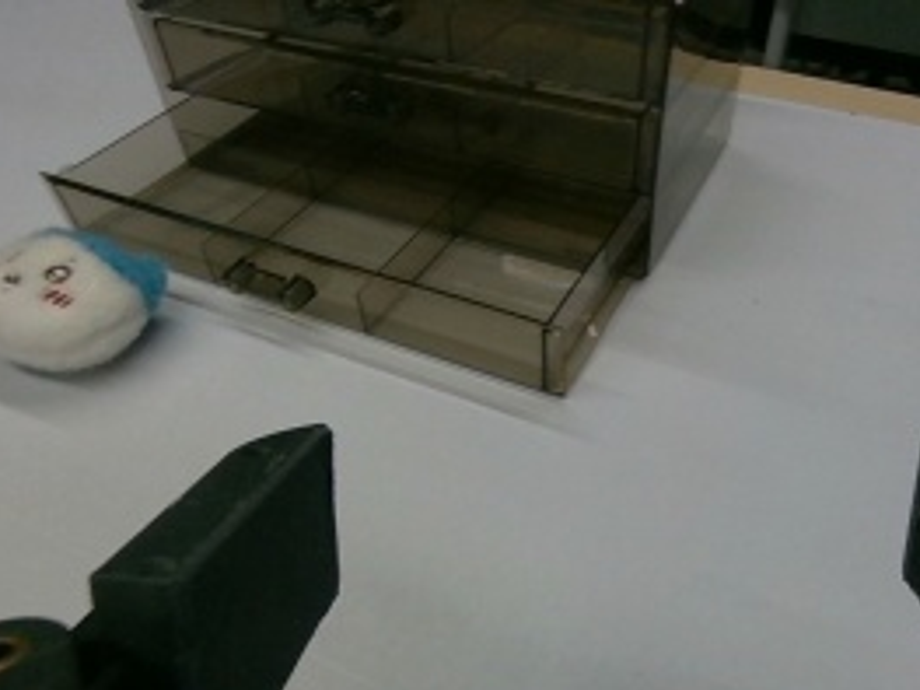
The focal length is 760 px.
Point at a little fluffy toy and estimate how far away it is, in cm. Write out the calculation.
Position in the image: (54, 299)
Edge pixels: (14, 362), (67, 233)
Span in pixels = sqrt((67 - 14)^2 + (362 - 233)^2) = 139 px
Actual span: about 4.8 cm
Distance = focal length * actual span / span in pixels = 760 * 4.8 / 139 = 26.2 cm
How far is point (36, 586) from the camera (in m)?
0.20
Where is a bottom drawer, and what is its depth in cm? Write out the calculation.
Position in the image: (460, 257)
Edge pixels: (58, 173), (615, 298)
Span in pixels = sqrt((615 - 58)^2 + (298 - 173)^2) = 571 px
Actual span: about 22.9 cm
Distance = focal length * actual span / span in pixels = 760 * 22.9 / 571 = 30.5 cm
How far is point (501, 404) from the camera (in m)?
0.26
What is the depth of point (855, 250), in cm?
32.0
